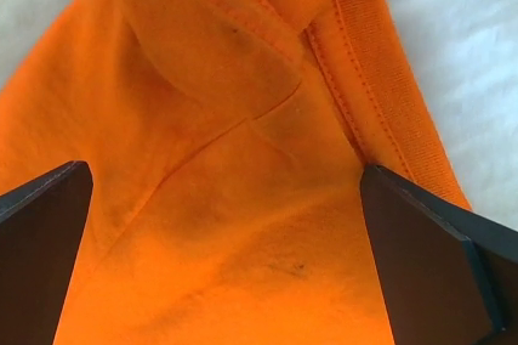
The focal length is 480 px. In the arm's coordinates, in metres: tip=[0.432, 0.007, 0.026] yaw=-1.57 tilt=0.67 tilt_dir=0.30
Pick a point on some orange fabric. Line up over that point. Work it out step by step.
Orange fabric: pixel (227, 78)
Where the gripper would land: (224, 175)
Gap right in the picture ≈ 0.002 m
Gap up in the picture ≈ 0.031 m
Picture right, in the arm's axes = (cos(yaw), sin(yaw)) = (cos(-1.57), sin(-1.57)) = (0.001, -1.000)
Picture up, in the arm's axes = (-sin(yaw), cos(yaw)) = (1.000, 0.001)
Move = gap right × picture right + gap up × picture up = 0.002 × (0.001, -1.000) + 0.031 × (1.000, 0.001) = (0.031, -0.002) m
New position = tip + move = (0.432, 0.007) + (0.031, -0.002) = (0.463, 0.005) m
Distance to move = √(0.031² + (-0.002)²) = 0.031 m
Lined up before the move (within 0.02 m)? 0.031 ≥ 0.02, so no
